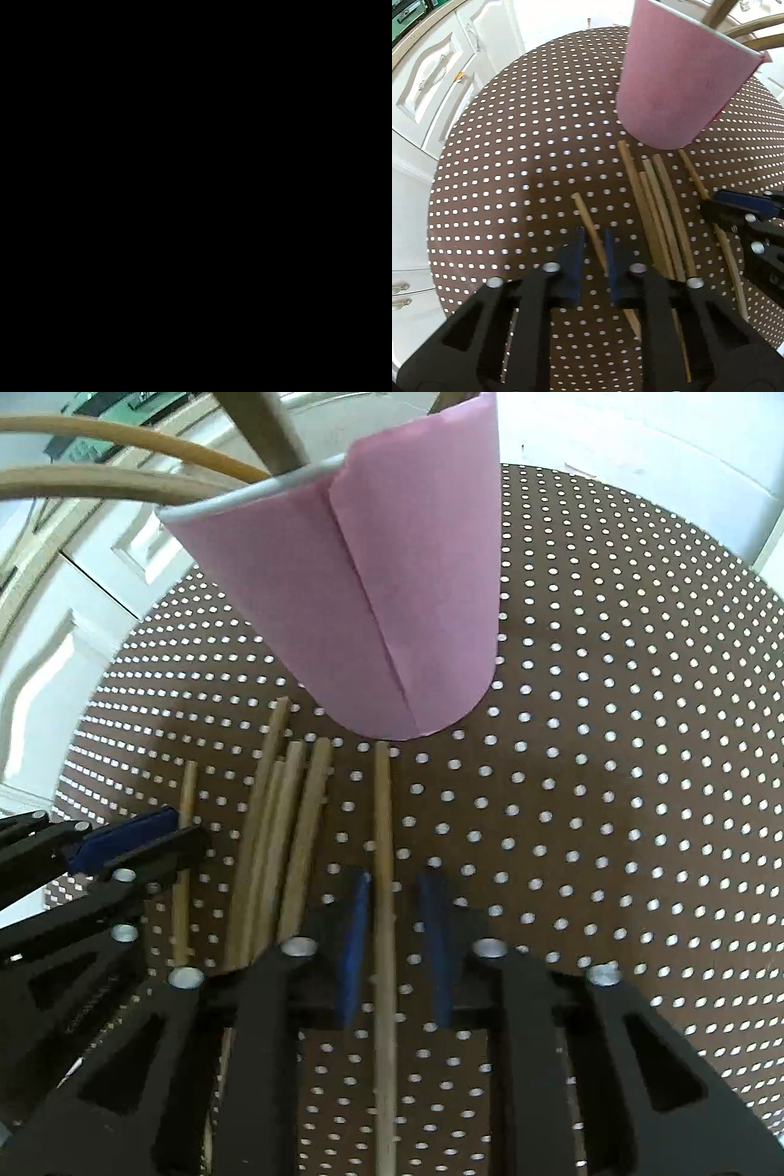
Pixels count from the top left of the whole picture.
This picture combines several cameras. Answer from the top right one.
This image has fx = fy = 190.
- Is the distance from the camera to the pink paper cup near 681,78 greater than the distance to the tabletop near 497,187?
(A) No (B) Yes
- (A)
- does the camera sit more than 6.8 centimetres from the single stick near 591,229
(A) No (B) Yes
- (B)
